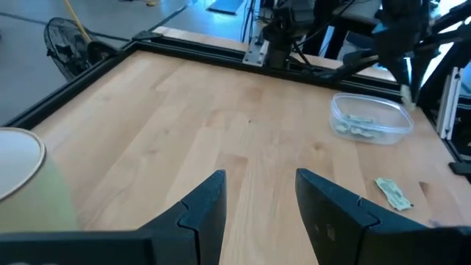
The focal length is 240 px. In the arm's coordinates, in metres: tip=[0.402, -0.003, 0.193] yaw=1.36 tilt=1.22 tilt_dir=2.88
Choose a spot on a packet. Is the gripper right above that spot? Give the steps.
Packet: pixel (392, 193)
Where the gripper would land: below the image
Error right in the image: about 0.266 m
Error up in the image: about 0.155 m
Image right, in the arm's axes = (cos(yaw), sin(yaw)) = (cos(1.36), sin(1.36)) = (0.209, 0.978)
Image up, in the arm's axes = (-sin(yaw), cos(yaw)) = (-0.978, 0.209)
Move = error right * image right + error up * image up = 0.266 * (0.209, 0.978) + 0.155 * (-0.978, 0.209) = (-0.096, 0.293) m
Goal = tip + move = (0.402, -0.003) + (-0.096, 0.293) = (0.306, 0.290) m
Length of the move = sqrt((-0.096)^2 + 0.293^2) = 0.308 m
Lined up (within 0.02 m)? 0.308 >= 0.02, so no
